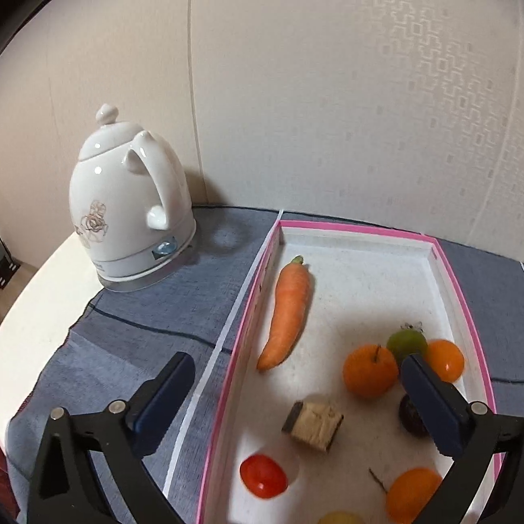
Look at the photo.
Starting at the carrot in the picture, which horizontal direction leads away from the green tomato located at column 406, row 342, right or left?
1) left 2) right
1)
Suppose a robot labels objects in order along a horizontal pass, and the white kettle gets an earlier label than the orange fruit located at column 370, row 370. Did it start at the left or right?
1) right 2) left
2)
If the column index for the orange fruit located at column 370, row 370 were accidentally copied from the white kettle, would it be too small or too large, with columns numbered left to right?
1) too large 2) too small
2)
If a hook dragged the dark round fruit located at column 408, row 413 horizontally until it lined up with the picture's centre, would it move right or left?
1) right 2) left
2)
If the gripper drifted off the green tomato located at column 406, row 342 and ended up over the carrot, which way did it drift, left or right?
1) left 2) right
1)
